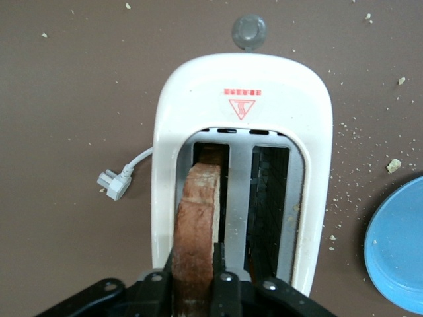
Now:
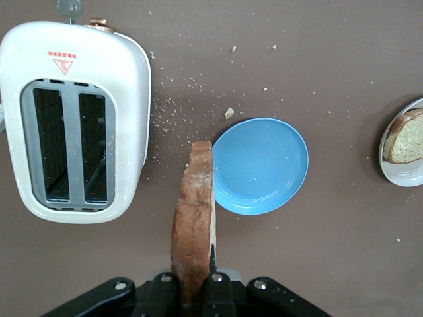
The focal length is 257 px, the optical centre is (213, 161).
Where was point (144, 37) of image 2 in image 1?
hidden
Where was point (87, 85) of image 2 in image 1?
[267, 133]
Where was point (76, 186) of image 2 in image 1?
hidden
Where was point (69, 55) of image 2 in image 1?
[252, 92]
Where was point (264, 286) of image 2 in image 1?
on the gripper
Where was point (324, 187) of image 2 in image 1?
out of view
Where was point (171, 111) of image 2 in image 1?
hidden
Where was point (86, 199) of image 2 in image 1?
hidden
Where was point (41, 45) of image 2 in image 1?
[216, 82]
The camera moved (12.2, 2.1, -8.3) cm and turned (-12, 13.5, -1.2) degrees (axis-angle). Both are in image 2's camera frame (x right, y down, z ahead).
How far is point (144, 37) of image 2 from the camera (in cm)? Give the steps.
Same point in image 1: hidden, so can't triangulate
Depth by eye ≈ 38.4 cm
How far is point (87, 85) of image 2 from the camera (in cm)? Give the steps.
Same point in image 1: (267, 133)
Lens distortion: small
Without the rotation = (267, 133) rotated by (12, -13.5, 1.2) degrees = (208, 78)
Disparity in x = 208 − 87 = 121 px
Pixels from centre = 208 − 213 = -5 px
Depth = (focal length × move right − pixels from centre × move ahead) ÷ disparity = (257 × 12.2 − (-5) × (-8.3)) ÷ 121 = (3135.4 − 41.5) ÷ 121 = 3093.9 ÷ 121 = 25.6 cm
